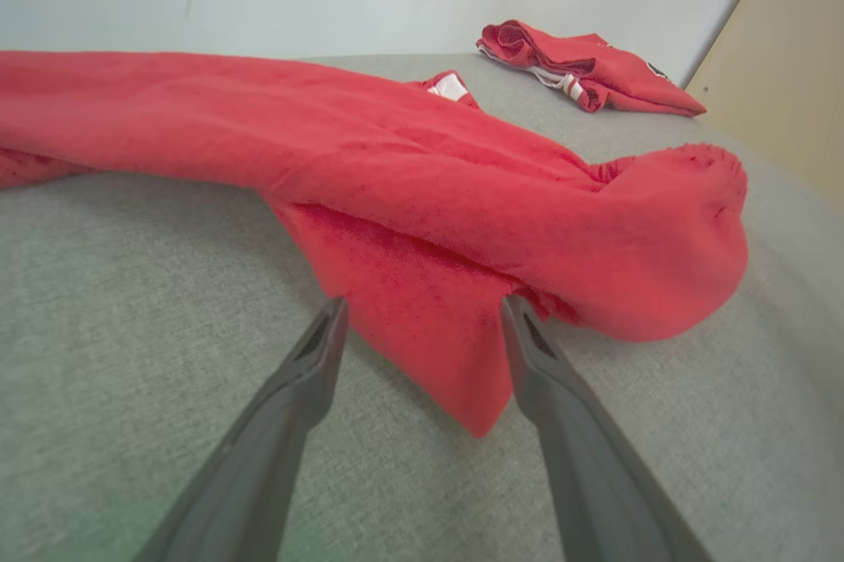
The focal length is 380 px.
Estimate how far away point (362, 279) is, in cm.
13.2
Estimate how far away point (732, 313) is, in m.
0.209
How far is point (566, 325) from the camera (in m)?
0.165
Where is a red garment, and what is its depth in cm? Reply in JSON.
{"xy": [578, 65], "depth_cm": 32.8}
